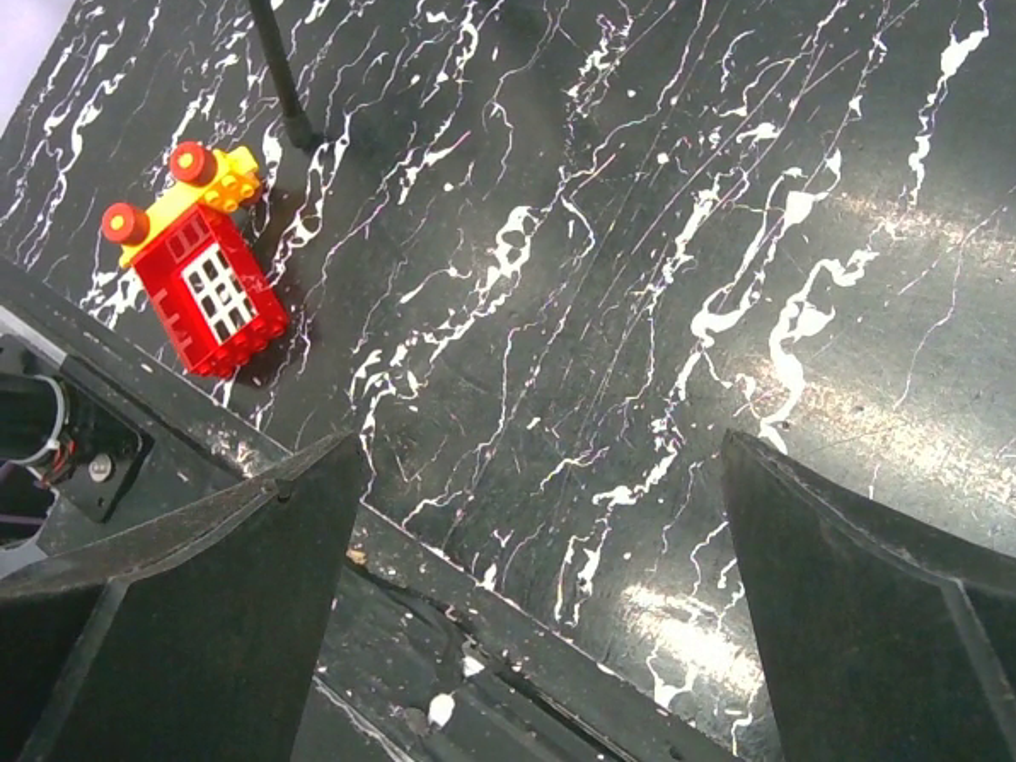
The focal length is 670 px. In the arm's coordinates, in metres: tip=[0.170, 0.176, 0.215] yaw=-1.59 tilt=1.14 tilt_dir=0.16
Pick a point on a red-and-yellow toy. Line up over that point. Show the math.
Red-and-yellow toy: pixel (213, 300)
Spot straight below the gripper: (686, 493)
Gap right in the image ≈ -0.319 m
Gap up in the image ≈ 0.135 m
Image right, in the arm's axes = (cos(yaw), sin(yaw)) = (cos(-1.59), sin(-1.59)) = (-0.019, -1.000)
Image up, in the arm's axes = (-sin(yaw), cos(yaw)) = (1.000, -0.019)
Move = gap right × image right + gap up × image up = -0.319 × (-0.019, -1.000) + 0.135 × (1.000, -0.019) = (0.141, 0.316) m
Target = tip + move = (0.170, 0.176) + (0.141, 0.316) = (0.311, 0.492) m
Distance to move = √(0.141² + 0.316²) = 0.346 m
Lined up to begin with (within 0.02 m)? 0.346 ≥ 0.02, so no
